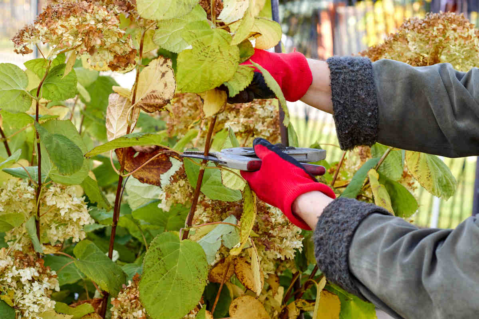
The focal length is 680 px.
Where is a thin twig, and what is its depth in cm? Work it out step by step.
Position in the image: (198, 180)
Opposite edges: (185, 239), (215, 116)
Apparent size = sqrt((215 - 185)**2 + (239 - 116)**2) = 127 px
Real size ~ 19.4 cm
Distance from the camera = focal length * real size / apparent size = 680 * 19.4 / 127 = 103.9 cm
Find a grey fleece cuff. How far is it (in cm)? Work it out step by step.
Position in the image: (340, 239)
Opposite edges: (331, 282), (347, 198)
Apparent size = sqrt((347 - 331)**2 + (282 - 198)**2) = 86 px
Real size ~ 11.7 cm
Distance from the camera = focal length * real size / apparent size = 680 * 11.7 / 86 = 92.5 cm
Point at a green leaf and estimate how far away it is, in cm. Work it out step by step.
Position in the image: (129, 142)
Opposite edges: (84, 154), (166, 134)
Apparent size = sqrt((166 - 84)**2 + (154 - 134)**2) = 84 px
Real size ~ 11.7 cm
Distance from the camera = focal length * real size / apparent size = 680 * 11.7 / 84 = 94.7 cm
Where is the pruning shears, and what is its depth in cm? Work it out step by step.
Position in the image: (254, 162)
Opposite edges: (181, 155), (325, 158)
Apparent size = sqrt((325 - 181)**2 + (158 - 155)**2) = 144 px
Real size ~ 22.3 cm
Distance from the camera = focal length * real size / apparent size = 680 * 22.3 / 144 = 105.3 cm
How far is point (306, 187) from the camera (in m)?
0.974
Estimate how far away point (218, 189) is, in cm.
111.0
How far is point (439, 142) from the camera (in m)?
1.156
